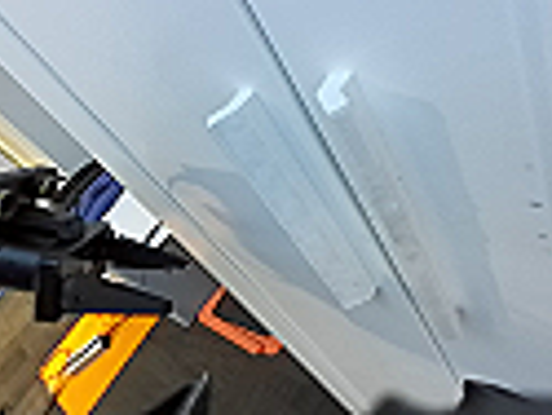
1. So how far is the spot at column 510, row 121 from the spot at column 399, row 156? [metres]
0.055 metres
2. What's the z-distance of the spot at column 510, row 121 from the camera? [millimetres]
152 millimetres
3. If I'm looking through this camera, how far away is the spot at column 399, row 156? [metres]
0.199 metres
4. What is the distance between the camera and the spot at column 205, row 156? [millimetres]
328 millimetres
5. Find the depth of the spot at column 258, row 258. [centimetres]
46.3 centimetres
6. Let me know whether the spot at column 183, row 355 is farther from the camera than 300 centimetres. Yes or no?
no
